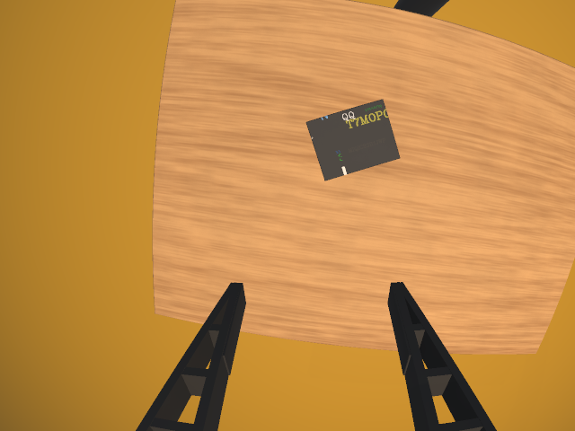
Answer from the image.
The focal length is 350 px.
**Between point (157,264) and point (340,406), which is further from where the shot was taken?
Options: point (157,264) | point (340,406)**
point (340,406)

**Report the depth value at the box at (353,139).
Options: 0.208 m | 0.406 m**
0.406 m

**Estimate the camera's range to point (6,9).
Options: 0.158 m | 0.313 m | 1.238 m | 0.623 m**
1.238 m

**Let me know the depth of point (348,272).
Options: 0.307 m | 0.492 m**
0.492 m

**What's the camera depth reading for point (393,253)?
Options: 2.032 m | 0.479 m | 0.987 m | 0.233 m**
0.479 m

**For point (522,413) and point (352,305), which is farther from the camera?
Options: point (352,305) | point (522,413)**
point (522,413)

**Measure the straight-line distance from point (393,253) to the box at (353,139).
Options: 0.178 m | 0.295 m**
0.178 m

